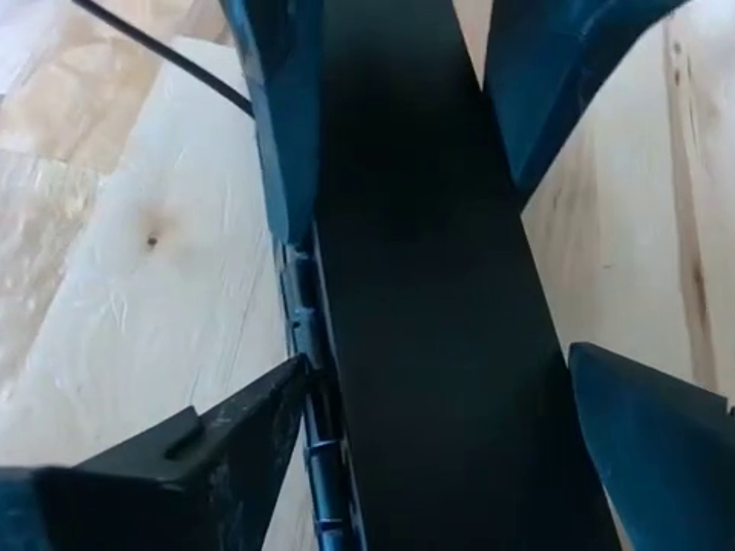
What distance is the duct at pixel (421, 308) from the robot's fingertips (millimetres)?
About 17 millimetres.
